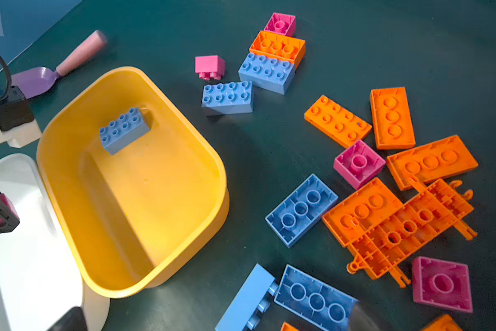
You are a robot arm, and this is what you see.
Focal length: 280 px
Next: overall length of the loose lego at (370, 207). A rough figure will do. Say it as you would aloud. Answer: Six centimetres
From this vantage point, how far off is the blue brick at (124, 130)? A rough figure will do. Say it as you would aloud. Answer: Thirty-seven centimetres
